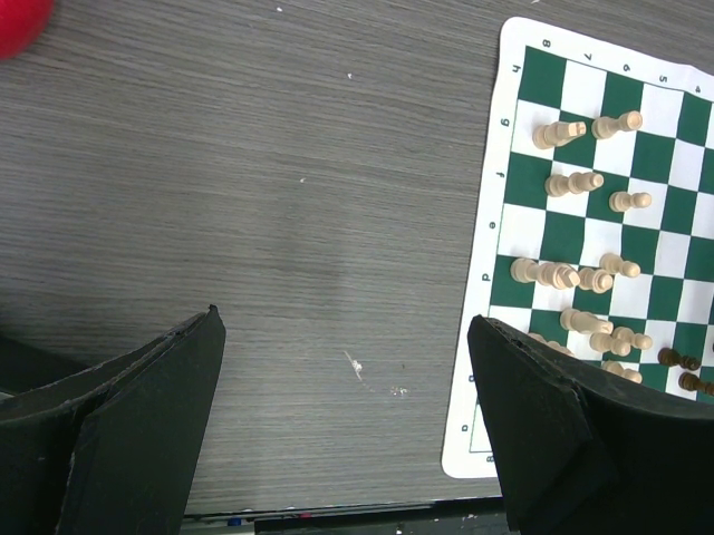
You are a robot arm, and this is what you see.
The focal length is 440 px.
Is the dark brown pawn @ <667, 357> right of the gripper or left of it?
a) right b) left
a)
What distance is the dark brown pawn @ <667, 357> from the camera at?
a) 77 cm b) 162 cm c) 36 cm d) 340 cm
c)
What lateral correction lines the TCP up with the red fruit?
a) right: 15 cm b) left: 15 cm
b)
Left or right of the gripper: the board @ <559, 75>?
a) right b) left
a)
How far ahead of the fingertips, in the direction they point, is the red fruit?
a) 8 cm b) 13 cm c) 5 cm
b)
